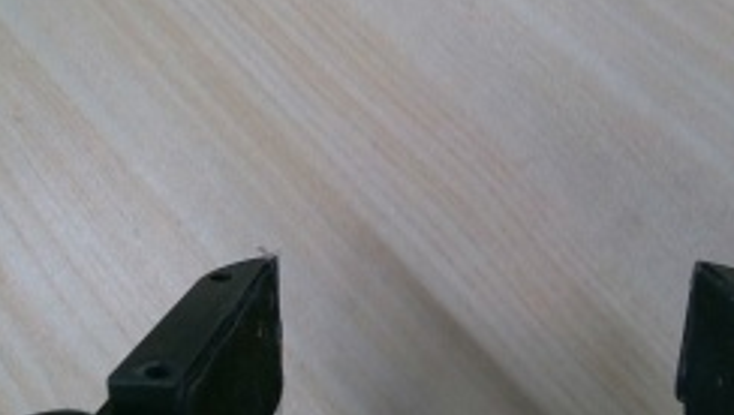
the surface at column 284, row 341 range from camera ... 13.1 cm
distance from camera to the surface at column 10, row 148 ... 15.0 cm
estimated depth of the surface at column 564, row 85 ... 13.2 cm
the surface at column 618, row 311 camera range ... 12.1 cm
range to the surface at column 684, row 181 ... 12.4 cm
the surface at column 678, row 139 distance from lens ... 12.6 cm
